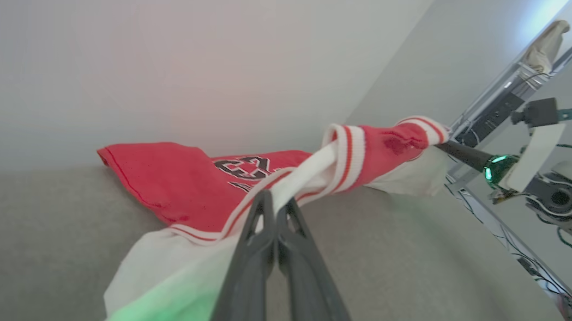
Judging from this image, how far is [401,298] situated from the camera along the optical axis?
0.337 metres

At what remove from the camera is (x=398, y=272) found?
37.3 centimetres

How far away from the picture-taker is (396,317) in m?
0.311

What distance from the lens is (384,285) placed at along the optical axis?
34.1 cm

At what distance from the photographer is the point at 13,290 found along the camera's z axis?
0.174 m

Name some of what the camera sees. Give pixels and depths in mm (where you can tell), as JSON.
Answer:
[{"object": "pale wall", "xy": [200, 50]}, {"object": "grey fabric worktop", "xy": [417, 275], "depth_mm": 385}, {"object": "shirt", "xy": [166, 179]}]

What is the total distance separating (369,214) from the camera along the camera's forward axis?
1.483 ft
